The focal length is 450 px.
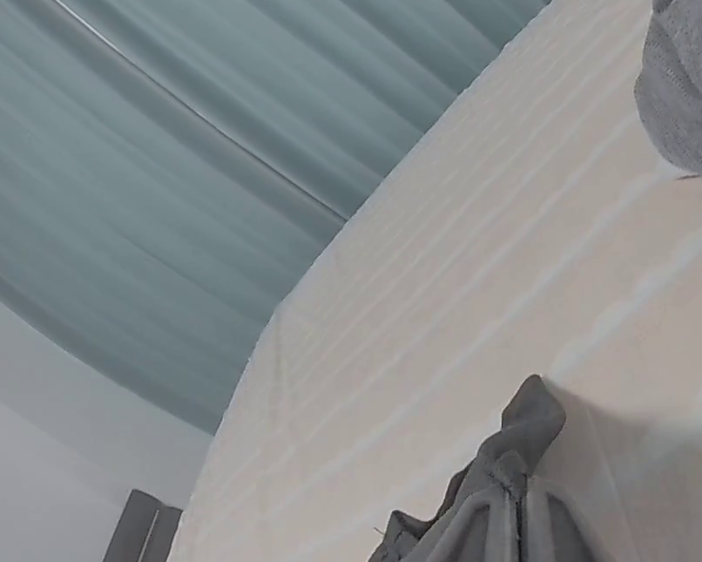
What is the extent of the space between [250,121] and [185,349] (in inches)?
43.35

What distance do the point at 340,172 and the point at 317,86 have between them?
293mm

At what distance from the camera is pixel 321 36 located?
1.298 meters

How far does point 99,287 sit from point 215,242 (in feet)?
2.144

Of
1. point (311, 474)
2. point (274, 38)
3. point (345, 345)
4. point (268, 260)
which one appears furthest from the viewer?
point (268, 260)

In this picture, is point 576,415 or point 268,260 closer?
point 576,415

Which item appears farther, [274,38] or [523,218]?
[274,38]

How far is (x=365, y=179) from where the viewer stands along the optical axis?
153.5 cm

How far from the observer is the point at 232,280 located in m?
1.845

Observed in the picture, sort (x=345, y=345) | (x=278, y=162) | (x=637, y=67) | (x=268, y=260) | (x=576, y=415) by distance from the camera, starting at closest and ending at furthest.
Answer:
(x=576, y=415)
(x=637, y=67)
(x=345, y=345)
(x=278, y=162)
(x=268, y=260)

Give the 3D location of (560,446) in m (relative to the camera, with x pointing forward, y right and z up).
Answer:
(0.195, 0.097, -0.082)

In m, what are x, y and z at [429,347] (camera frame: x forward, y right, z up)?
(0.386, 0.066, -0.058)

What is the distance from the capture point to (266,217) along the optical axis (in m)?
1.673

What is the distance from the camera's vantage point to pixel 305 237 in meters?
1.693

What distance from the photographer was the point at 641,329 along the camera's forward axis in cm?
18.4

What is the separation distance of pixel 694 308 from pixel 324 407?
46.0 cm

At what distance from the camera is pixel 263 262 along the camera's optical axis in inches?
70.09

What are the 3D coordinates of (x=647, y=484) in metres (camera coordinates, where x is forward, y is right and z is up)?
(0.141, 0.109, -0.083)

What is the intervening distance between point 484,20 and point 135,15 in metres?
1.126

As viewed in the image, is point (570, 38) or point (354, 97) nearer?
point (570, 38)

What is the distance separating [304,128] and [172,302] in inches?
37.93

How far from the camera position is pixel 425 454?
30.2cm

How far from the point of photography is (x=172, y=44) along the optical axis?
4.542ft
